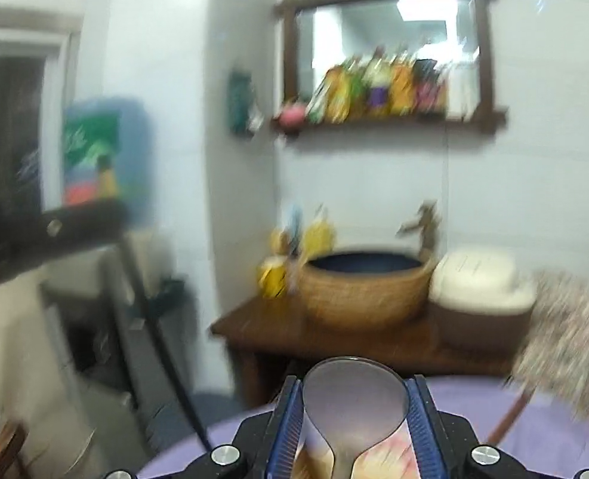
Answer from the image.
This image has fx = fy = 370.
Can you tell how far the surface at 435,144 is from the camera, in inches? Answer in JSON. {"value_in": 42.5}
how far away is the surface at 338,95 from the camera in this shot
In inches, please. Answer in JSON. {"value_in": 43.3}
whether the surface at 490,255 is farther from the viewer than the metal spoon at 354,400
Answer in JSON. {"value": true}
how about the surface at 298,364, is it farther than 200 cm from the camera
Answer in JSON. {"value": false}
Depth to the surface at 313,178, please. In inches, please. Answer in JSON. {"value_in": 50.3}
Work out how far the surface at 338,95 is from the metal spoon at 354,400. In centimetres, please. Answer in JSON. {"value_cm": 111.5}
